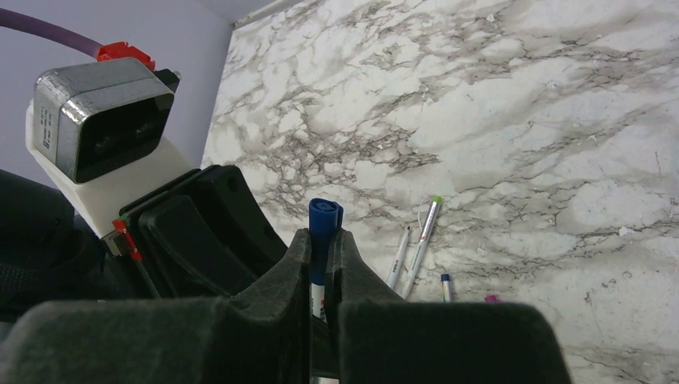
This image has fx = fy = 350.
From the lens, the spot at (343, 244) is about 0.121 m away.
Measured point to point, the spot at (154, 213) and the spot at (343, 244) are 0.083 m apart.
The distance from the camera to the spot at (289, 198) is 0.563 m.
The estimated distance from the spot at (289, 198) to the spot at (110, 26) is 0.490 m.
The depth of the spot at (439, 210) is 0.405 m.
Relative to the camera, the spot at (427, 278) sits at a depth of 0.396 m.
